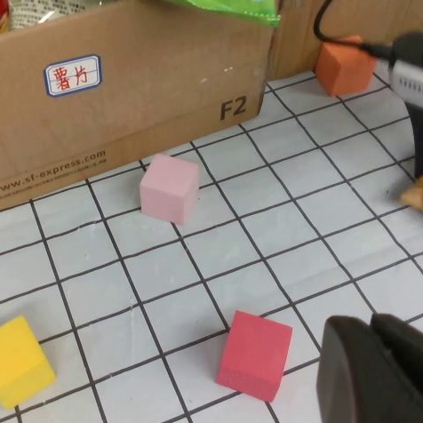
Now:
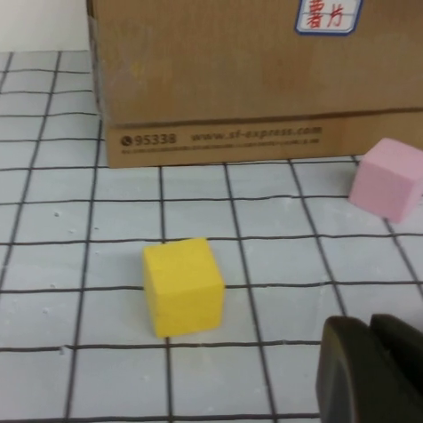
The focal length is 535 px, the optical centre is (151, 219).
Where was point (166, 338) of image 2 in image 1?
[16, 407]
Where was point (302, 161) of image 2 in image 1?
[98, 178]
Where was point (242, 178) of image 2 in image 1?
[49, 212]
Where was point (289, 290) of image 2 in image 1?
[106, 322]
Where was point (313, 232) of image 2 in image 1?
[117, 255]
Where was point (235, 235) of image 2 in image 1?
[54, 278]
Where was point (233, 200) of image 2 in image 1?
[45, 240]
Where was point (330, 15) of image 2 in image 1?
[75, 76]
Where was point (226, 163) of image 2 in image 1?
[32, 200]
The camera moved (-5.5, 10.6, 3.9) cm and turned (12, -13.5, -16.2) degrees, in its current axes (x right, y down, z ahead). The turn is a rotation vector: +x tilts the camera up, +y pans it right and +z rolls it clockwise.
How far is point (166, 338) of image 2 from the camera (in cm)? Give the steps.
Match in image 1: (16, 407)
Lens distortion: small
Without the rotation = (16, 407) rotated by (-12, 13.5, 16.2) degrees = (72, 500)
Parallax in y = 500 - 338 = 162 px
Pixels from centre = 500 - 219 = 281 px
Depth = (focal length × move down - pixels from centre × move ahead) / parallax = (535 × 10.6 - 281 × 3.9) / 162 = (5671 - 1095.9) / 162 = 4575.1 / 162 = 28.2 cm
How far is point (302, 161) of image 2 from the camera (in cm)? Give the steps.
Match in image 1: (98, 178)
Lens distortion: small
Without the rotation = (98, 178) rotated by (-12, 13.5, 16.2) degrees = (221, 294)
Parallax in y = 294 - 161 = 133 px
Pixels from centre = 294 - 219 = 75 px
Depth = (focal length × move down - pixels from centre × move ahead) / parallax = (535 × 10.6 - 75 × 3.9) / 133 = (5671 - 292.5) / 133 = 5378.5 / 133 = 40.4 cm
